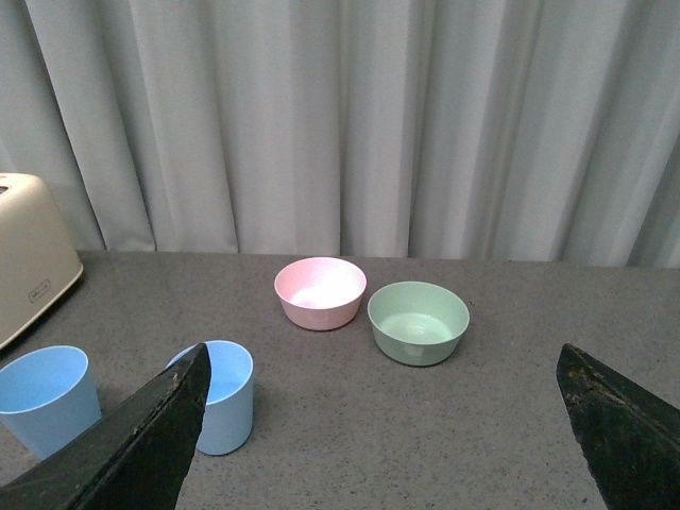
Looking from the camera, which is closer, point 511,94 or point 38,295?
point 38,295

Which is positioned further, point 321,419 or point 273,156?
point 273,156

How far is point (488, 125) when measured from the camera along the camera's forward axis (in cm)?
60.0

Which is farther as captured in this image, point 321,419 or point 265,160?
point 265,160

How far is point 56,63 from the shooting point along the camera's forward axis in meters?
0.528

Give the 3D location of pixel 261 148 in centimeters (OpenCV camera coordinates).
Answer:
(-11.6, -16.5, 62.2)

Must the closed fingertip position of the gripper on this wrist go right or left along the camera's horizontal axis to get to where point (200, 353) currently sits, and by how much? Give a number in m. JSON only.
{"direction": "left", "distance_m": 0.039}

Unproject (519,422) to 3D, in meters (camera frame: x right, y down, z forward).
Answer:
(0.177, 0.161, 0.417)

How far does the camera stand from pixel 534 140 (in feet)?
2.077

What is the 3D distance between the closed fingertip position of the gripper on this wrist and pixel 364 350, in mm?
415

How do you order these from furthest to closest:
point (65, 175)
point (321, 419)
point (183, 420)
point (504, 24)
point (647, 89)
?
point (65, 175) > point (647, 89) > point (504, 24) > point (321, 419) > point (183, 420)

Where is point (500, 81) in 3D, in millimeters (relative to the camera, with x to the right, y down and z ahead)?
(218, -244, 573)

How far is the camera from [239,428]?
1.236 ft

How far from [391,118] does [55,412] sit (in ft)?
1.672

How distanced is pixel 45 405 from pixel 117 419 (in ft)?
1.098

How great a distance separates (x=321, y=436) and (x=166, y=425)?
0.354 metres

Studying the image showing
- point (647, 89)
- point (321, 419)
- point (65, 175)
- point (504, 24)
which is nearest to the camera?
point (321, 419)

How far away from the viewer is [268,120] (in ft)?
1.957

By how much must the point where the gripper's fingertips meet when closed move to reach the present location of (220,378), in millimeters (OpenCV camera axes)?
(-127, 95, 317)

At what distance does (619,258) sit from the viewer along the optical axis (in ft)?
2.276

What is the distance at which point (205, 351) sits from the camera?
0.098 metres

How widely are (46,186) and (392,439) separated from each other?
0.540m

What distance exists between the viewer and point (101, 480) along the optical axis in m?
0.062

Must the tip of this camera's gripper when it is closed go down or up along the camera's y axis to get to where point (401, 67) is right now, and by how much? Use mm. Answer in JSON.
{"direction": "up", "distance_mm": 276}

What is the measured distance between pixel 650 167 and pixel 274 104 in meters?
0.545

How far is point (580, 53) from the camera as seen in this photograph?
0.551 m
